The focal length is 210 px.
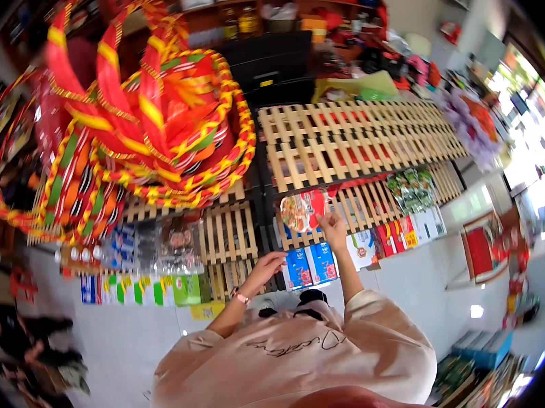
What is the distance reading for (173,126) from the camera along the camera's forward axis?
15.72 inches

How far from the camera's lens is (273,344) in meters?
0.290

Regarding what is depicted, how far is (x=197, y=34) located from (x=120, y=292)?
7.023 ft

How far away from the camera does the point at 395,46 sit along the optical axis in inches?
60.13

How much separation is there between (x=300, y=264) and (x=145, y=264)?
670 millimetres

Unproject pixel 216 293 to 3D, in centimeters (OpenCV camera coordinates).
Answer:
(-29.2, 47.8, 101.1)

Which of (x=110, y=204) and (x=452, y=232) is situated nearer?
(x=110, y=204)

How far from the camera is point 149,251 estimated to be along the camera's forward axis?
2.474 feet

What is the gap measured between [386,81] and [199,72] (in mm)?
1219

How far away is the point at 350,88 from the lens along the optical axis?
4.107 feet

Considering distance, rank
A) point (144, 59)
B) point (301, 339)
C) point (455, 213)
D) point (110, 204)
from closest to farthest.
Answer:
point (144, 59) → point (301, 339) → point (110, 204) → point (455, 213)

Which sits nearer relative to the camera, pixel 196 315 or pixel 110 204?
pixel 110 204

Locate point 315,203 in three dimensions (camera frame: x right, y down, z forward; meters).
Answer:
(0.123, -0.002, 0.585)

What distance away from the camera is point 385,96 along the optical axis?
4.026 ft

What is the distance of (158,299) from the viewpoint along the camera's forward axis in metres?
0.853

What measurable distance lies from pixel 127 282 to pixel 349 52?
245.7 centimetres

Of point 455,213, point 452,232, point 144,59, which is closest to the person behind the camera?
point 144,59

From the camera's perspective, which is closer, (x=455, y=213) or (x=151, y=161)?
(x=151, y=161)

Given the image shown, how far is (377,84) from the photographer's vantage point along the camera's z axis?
107.1 centimetres

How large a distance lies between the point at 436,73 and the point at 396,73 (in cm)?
86.4

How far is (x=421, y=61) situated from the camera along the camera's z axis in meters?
1.616

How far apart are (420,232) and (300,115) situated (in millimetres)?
949

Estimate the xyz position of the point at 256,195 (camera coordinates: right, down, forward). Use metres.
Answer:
(-0.042, -0.021, 0.549)
